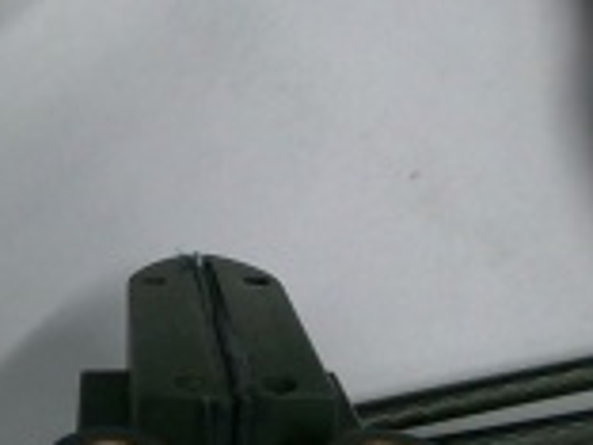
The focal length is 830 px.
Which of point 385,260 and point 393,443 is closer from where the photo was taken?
point 393,443

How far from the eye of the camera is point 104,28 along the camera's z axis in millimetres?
137

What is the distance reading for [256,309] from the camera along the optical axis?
9.0cm

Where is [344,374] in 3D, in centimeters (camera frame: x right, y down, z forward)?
(0.6, 2.2, 12.3)

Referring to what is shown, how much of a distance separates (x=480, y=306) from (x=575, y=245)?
2.0cm

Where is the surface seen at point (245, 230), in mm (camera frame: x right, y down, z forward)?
(-8, 1, 128)

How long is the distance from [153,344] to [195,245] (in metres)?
0.044

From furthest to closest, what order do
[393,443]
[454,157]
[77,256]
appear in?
[454,157] > [77,256] > [393,443]

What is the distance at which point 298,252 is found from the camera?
129 mm

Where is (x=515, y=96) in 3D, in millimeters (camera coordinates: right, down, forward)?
(35, -21, 151)

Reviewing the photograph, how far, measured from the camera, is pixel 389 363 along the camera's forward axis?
125 millimetres

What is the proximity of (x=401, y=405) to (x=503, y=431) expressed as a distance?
0.015 metres

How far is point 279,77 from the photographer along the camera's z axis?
141 mm

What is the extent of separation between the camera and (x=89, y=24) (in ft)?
0.447

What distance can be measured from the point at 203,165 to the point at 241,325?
49 mm

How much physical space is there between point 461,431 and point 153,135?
0.064 meters

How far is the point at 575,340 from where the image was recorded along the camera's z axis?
5.28 inches

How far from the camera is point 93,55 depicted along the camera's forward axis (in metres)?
0.134

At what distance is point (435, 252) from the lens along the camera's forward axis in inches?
5.29

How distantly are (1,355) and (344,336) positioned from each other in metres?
0.050

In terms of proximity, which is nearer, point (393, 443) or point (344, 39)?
point (393, 443)

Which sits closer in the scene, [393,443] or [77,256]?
[393,443]

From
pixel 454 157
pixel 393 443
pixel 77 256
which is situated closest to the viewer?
pixel 393 443
